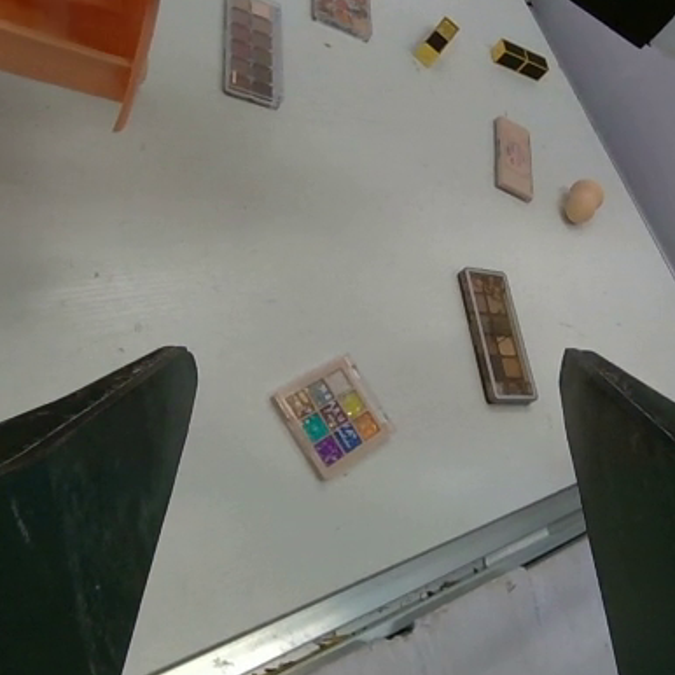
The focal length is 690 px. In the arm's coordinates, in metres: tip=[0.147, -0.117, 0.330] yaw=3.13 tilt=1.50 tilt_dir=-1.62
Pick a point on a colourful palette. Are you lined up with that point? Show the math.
Colourful palette: at (329, 415)
Spot straight below the gripper: (73, 592)
Error right in the image ≈ 0.140 m
Error up in the image ≈ 0.135 m
Image right, in the arm's axes = (cos(yaw), sin(yaw)) = (cos(3.13), sin(3.13)) = (-1.000, 0.012)
Image up, in the arm's axes = (-sin(yaw), cos(yaw)) = (-0.012, -1.000)
Move = error right × image right + error up × image up = 0.140 × (-1.000, 0.012) + 0.135 × (-0.012, -1.000) = (-0.142, -0.133) m
Target = tip + move = (0.147, -0.117) + (-0.142, -0.133) = (0.005, -0.250) m
Distance to move = √((-0.142)² + (-0.133)²) = 0.195 m
Lined up (within 0.02 m)? 0.195 ≥ 0.02, so no
